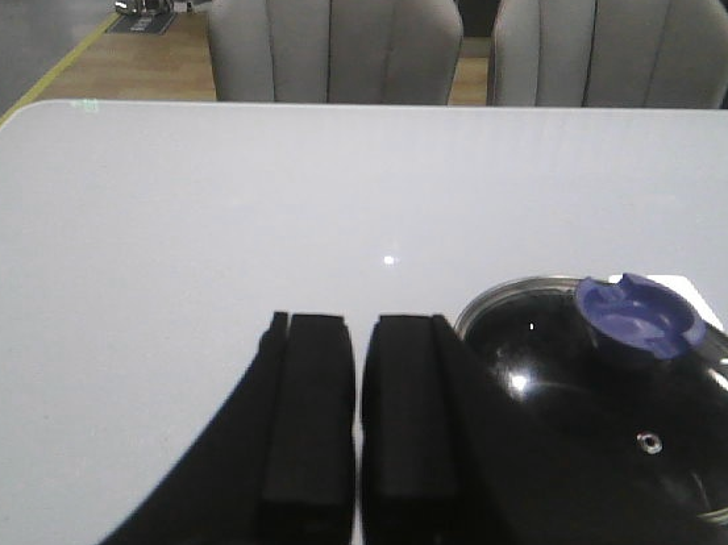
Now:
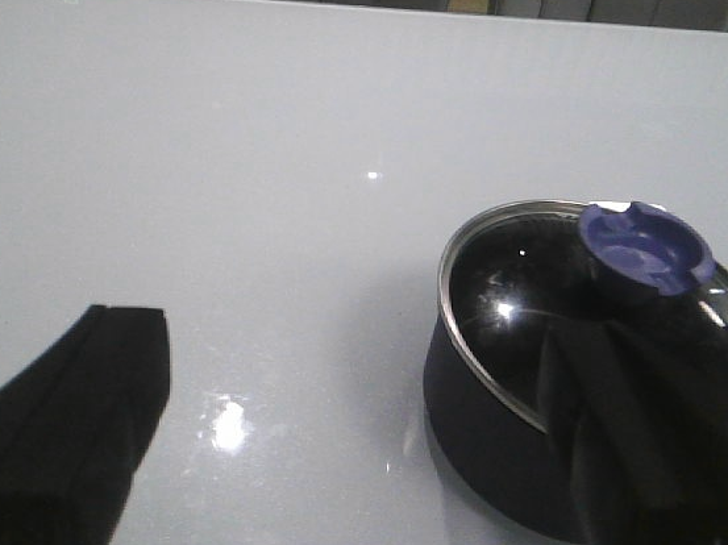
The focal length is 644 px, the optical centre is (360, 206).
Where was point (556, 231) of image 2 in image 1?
[557, 304]
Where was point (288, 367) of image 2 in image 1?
hidden
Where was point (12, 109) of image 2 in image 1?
[46, 218]
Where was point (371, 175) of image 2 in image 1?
[388, 260]
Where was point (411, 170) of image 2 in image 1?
[421, 254]
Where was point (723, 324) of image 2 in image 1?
[726, 386]
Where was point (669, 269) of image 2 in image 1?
[663, 334]
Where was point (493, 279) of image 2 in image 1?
[500, 352]
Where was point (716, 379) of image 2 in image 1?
[724, 440]
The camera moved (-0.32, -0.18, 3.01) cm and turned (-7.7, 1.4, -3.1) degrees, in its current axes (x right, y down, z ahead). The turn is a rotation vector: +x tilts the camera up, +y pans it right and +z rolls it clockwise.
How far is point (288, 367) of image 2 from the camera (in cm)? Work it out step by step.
Match in image 1: hidden, so can't triangulate
Depth ≈ 39.2 cm
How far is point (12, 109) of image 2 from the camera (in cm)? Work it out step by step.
Match in image 1: (46, 218)
Lens distortion: small
With the camera's turn undone = (46, 218) rotated by (7.7, -1.4, 3.1) degrees = (26, 113)
Parallax in x = 26 − 12 = 14 px
Pixels from centre = 26 − 360 = -334 px
Depth = (focal length × move right − pixels from centre × move ahead) / parallax = (644 × (-0.32) − (-334) × 3.01) / 14 = (-206.08 − (-1005.34)) / 14 = 799.26 / 14 = 57.1 cm
